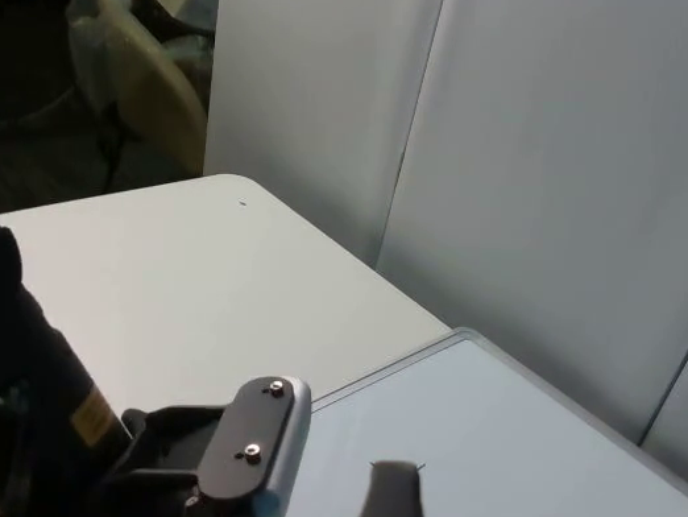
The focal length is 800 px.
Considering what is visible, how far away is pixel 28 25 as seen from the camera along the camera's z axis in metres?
3.46

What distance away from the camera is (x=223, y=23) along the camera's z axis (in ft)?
3.87

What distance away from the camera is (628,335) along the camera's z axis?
78.2 cm

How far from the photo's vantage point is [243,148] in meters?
1.21

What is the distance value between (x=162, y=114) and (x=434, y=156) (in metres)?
1.26

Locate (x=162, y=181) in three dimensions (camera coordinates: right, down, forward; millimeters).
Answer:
(-529, -224, 2374)

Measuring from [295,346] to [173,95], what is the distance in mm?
1323

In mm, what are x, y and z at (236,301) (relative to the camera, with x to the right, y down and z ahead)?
(-115, 46, 862)

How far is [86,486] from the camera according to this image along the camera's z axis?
29.6cm

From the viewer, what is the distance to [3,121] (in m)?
2.77

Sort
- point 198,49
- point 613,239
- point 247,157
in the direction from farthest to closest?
point 198,49 > point 247,157 > point 613,239

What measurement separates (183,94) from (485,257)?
4.163 ft

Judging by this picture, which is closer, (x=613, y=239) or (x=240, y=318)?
(x=613, y=239)

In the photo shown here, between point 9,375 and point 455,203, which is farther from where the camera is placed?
point 455,203

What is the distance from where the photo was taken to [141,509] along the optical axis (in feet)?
1.00

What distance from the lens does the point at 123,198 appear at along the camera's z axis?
1.00m

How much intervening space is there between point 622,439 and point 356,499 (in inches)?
11.44

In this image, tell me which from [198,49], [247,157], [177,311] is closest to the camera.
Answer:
[177,311]

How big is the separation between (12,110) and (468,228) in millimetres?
2397

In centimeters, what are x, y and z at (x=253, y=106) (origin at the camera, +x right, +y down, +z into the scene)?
(-12.9, -21.7, 116.7)

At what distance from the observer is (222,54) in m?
1.20

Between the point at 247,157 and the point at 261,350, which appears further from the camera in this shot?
the point at 247,157

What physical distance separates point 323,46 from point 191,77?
1061 millimetres
